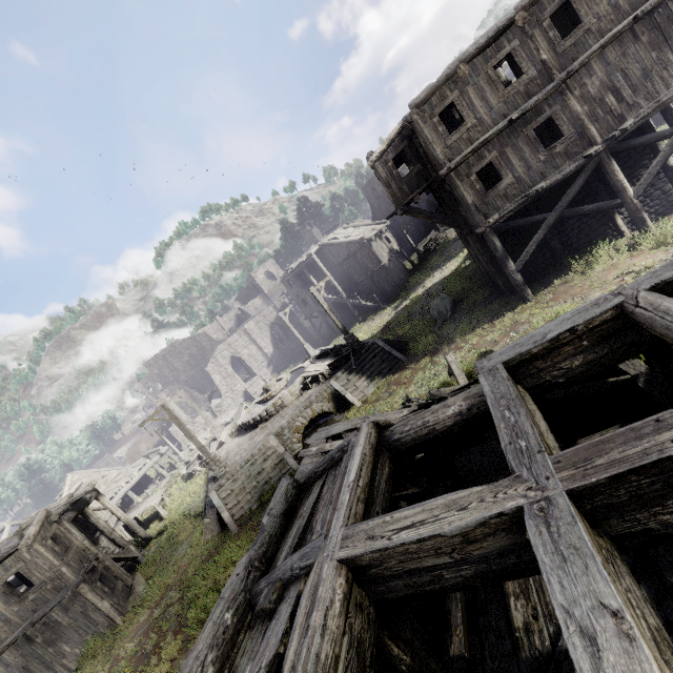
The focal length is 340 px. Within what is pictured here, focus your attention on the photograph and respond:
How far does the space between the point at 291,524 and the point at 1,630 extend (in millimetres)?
16483

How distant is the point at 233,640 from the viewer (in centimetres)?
442

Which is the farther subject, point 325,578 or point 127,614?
point 127,614

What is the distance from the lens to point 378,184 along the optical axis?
44.6 meters

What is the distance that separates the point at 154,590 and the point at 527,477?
17022 millimetres

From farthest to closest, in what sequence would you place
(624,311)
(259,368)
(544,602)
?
1. (259,368)
2. (544,602)
3. (624,311)

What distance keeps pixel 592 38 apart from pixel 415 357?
13.9 meters

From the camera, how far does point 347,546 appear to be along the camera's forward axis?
12.6 ft

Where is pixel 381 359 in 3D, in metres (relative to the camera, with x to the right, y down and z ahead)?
(2.56, 1.29, 19.25)

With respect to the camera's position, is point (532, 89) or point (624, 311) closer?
point (624, 311)

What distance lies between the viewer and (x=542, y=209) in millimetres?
15469

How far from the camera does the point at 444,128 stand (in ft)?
44.3

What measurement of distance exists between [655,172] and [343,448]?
15.5 m

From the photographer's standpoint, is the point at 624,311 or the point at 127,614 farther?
the point at 127,614

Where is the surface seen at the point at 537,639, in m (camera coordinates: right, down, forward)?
(2.78, 4.19, 4.65)

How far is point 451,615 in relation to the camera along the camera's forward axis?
17.7 feet

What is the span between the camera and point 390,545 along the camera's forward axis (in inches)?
137

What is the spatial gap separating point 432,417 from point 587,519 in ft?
9.52

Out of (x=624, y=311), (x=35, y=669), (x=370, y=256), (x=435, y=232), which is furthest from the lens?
(x=435, y=232)

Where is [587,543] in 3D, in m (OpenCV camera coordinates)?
(1.78, 1.47, 2.39)

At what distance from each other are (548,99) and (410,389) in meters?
12.4

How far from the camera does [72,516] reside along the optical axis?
16500 millimetres

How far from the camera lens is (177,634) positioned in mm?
11266
